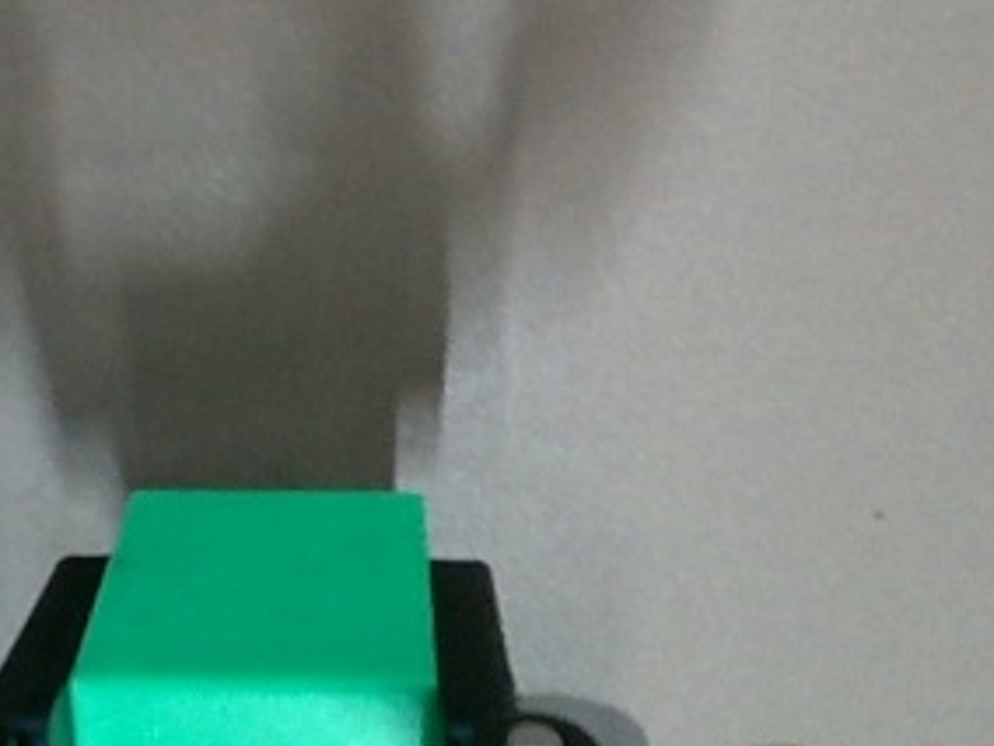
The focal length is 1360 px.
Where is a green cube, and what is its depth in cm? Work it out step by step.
Pixel: (253, 730)
Edge pixels: (71, 728), (439, 728)
Span in the image = 439 - 71 = 368 px
Actual span: about 3.5 cm
Distance = focal length * actual span / span in the image = 1360 * 3.5 / 368 = 12.9 cm
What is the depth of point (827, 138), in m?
0.170
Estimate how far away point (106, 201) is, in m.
0.167
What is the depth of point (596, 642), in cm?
19.9
